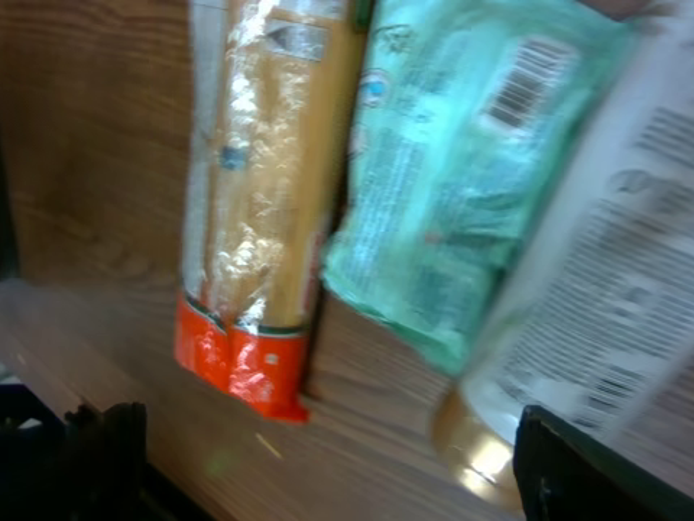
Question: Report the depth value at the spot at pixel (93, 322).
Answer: Approximately 39.3 centimeters.

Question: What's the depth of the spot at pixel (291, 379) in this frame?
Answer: Approximately 24.2 centimeters.

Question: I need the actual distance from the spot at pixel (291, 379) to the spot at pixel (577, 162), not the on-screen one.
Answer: Approximately 16.9 centimeters.

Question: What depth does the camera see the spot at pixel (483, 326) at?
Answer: Approximately 15.7 centimeters.

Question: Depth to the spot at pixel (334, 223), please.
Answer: Approximately 20.9 centimeters.

